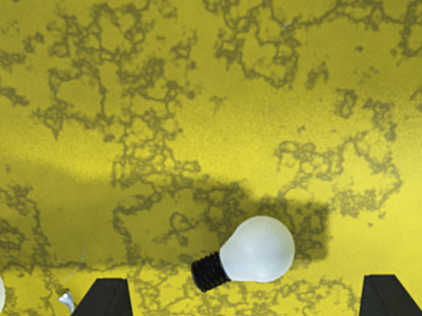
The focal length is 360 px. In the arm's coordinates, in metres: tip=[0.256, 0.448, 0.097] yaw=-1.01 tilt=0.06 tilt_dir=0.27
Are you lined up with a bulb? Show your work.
Bulb: at (248, 255)
Spot straight below the gripper: (245, 279)
Offset right in the image ~ 0.000 m
Offset up in the image ~ 0.014 m
Image right, in the arm's axes = (cos(yaw), sin(yaw)) = (cos(-1.01), sin(-1.01)) = (0.532, -0.847)
Image up, in the arm's axes = (-sin(yaw), cos(yaw)) = (0.847, 0.532)
Move = offset right * image right + offset up * image up = 0.000 * (0.532, -0.847) + 0.014 * (0.847, 0.532) = (0.012, 0.007) m
New position = tip + move = (0.256, 0.448) + (0.012, 0.007) = (0.268, 0.455) m
Length of the move = sqrt(0.012**2 + 0.007**2) = 0.014 m
Lined up (within 0.02 m)? 0.014 < 0.02, so yes
